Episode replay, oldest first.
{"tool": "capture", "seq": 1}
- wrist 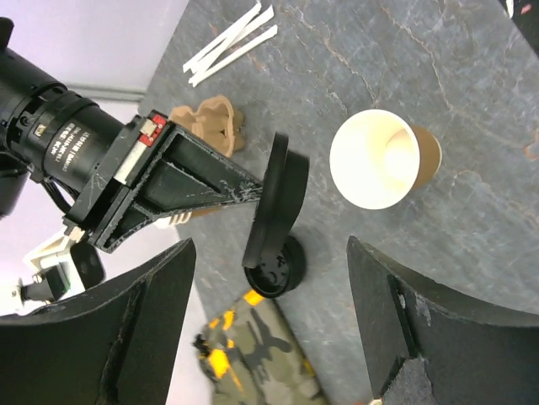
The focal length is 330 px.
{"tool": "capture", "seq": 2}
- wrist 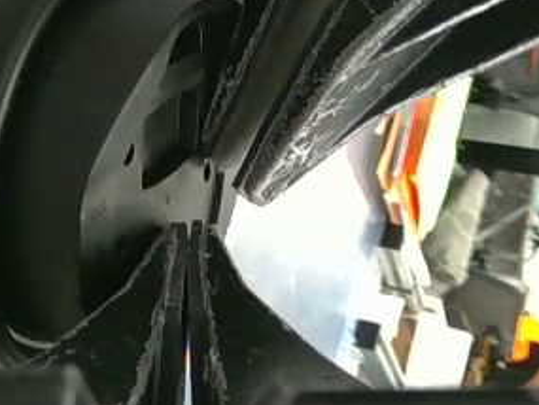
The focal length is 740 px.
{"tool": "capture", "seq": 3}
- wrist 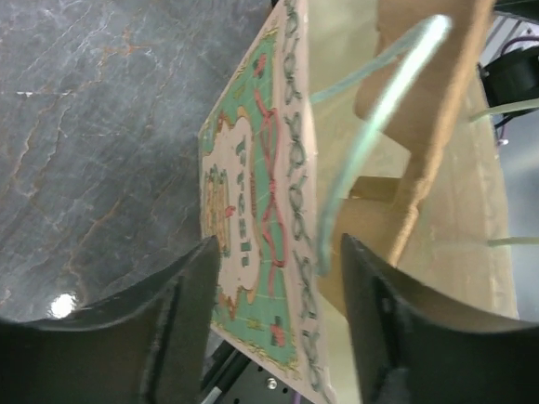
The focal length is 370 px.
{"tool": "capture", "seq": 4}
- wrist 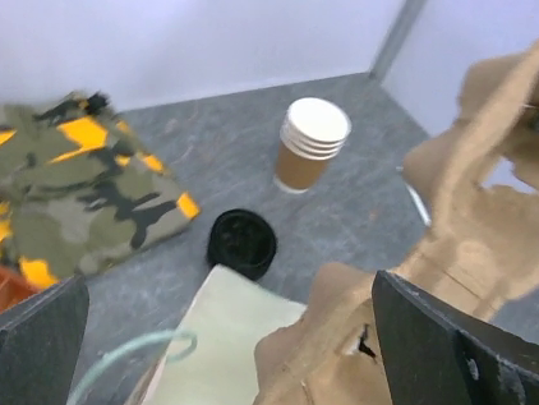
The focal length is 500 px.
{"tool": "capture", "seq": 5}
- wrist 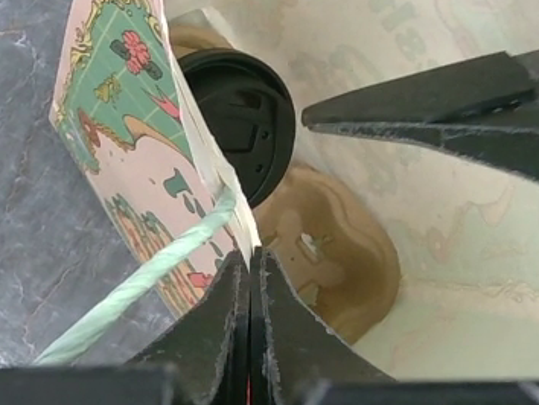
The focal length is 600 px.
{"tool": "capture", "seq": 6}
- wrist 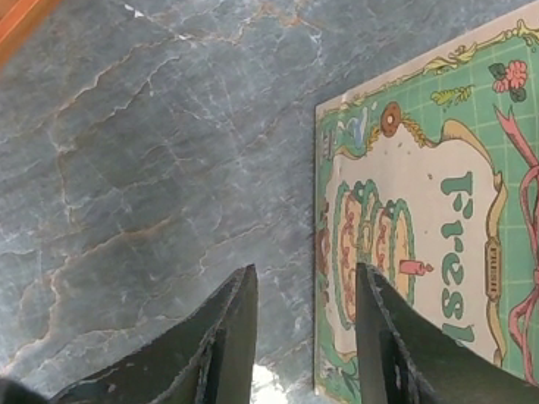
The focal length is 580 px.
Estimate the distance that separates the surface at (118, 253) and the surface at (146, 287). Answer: 0.028 m
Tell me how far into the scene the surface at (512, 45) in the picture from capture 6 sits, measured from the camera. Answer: 0.216 m
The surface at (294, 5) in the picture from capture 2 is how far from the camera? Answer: 0.129 m
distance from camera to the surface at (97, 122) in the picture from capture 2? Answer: 0.108 m
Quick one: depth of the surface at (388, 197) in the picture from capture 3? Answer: 0.183 m
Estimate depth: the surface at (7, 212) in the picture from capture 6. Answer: 0.345 m
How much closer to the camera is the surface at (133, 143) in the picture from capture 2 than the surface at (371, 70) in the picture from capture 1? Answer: 0.263 m
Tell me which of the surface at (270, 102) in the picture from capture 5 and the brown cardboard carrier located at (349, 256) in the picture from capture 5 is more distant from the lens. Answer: The brown cardboard carrier located at (349, 256) in the picture from capture 5
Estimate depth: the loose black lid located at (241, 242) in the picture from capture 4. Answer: 0.660 m
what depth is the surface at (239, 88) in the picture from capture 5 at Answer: 0.270 m
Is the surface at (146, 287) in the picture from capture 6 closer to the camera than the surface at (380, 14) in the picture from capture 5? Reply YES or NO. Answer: NO
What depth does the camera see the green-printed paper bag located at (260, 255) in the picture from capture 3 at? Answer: 0.201 m
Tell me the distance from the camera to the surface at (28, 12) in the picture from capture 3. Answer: 0.372 m
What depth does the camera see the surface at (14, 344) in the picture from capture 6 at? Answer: 0.344 m
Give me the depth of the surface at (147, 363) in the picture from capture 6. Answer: 0.086 m
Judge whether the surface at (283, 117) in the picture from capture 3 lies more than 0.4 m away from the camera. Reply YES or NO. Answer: NO
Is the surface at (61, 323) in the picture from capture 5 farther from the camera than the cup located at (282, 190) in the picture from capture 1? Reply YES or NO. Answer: YES
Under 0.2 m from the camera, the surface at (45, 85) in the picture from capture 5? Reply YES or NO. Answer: NO
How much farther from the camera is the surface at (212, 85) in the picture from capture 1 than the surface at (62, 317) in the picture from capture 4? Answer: 0.488 m
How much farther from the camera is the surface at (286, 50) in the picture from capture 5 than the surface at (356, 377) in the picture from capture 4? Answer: 0.087 m
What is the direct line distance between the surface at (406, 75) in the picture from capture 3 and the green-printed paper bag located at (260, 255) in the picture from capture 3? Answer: 0.120 m
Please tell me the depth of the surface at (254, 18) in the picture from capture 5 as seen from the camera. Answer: 0.328 m
